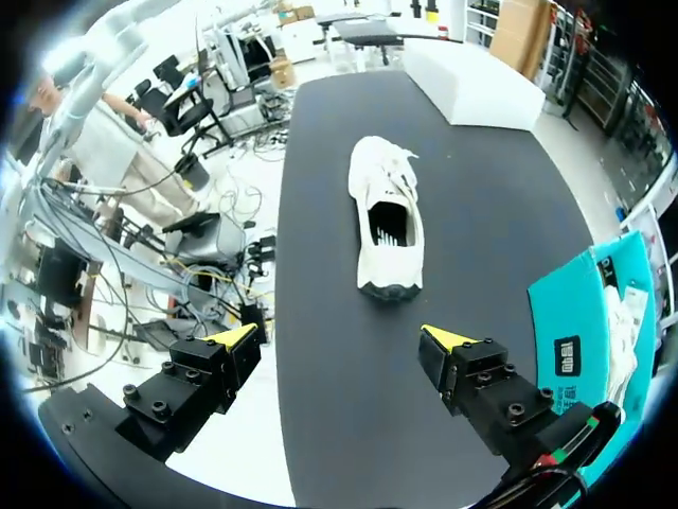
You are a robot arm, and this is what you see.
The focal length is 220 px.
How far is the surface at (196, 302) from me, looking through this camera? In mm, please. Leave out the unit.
918
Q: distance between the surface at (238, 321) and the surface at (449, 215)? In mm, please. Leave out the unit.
1001
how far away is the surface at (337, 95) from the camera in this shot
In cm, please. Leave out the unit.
55.8
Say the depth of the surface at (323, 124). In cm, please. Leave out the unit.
49.8
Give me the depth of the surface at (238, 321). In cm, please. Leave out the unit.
96.5
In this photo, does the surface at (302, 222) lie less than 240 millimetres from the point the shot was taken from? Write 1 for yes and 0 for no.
0
